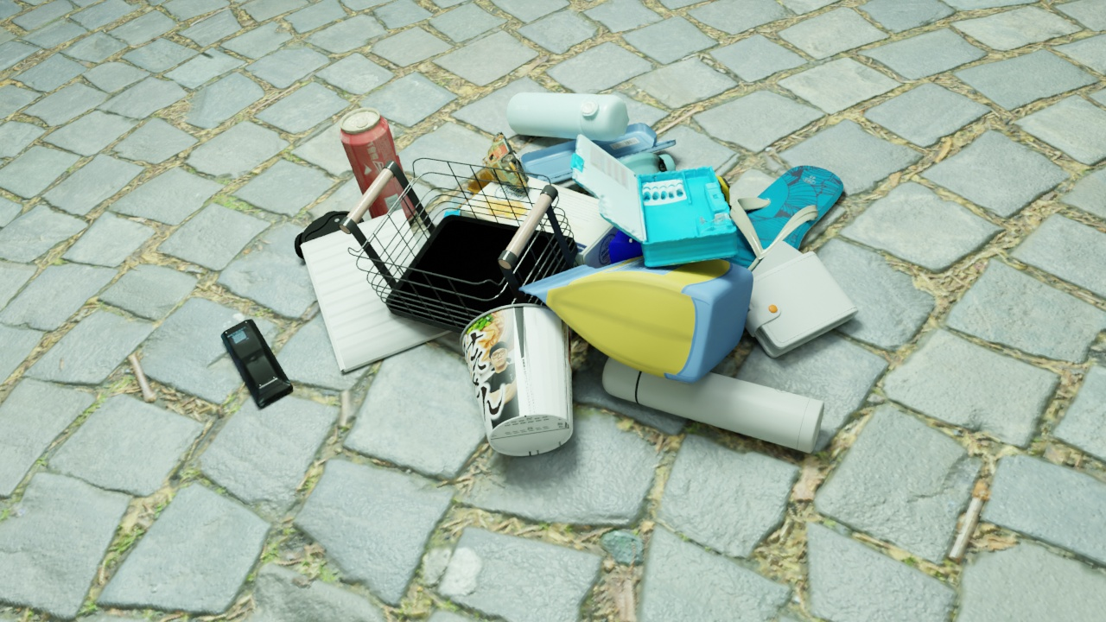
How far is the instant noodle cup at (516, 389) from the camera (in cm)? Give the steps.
Edge pixels: (516, 304), (516, 456)
Physical size parallel to the image plane ≈ 16.0 cm
Size in the image = 456 - 304 = 152 px
Focal length ≈ 790 px
Distance = focal length * physical size / size in the image = 790 * 16.0 / 152 = 83.2 cm
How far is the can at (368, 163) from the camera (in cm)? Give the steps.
Edge pixels: (370, 107), (407, 217)
Physical size parallel to the image plane ≈ 16.0 cm
Size in the image = sqrt((407 - 370)^2 + (217 - 107)^2) = 116 px
Distance = focal length * physical size / size in the image = 790 * 16.0 / 116 = 109.0 cm
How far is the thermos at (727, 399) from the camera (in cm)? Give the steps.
Edge pixels: (602, 372), (819, 428)
Physical size parallel to the image plane ≈ 23.1 cm
Size in the image = sqrt((819 - 602)^2 + (428 - 372)^2) = 224 px
Distance = focal length * physical size / size in the image = 790 * 23.1 / 224 = 81.5 cm
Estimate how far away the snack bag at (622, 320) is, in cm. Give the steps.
Edge pixels: (521, 289), (752, 294)
Physical size parallel to the image plane ≈ 24.6 cm
Size in the image = sqrt((752 - 521)^2 + (294 - 289)^2) = 231 px
Distance = focal length * physical size / size in the image = 790 * 24.6 / 231 = 84.1 cm
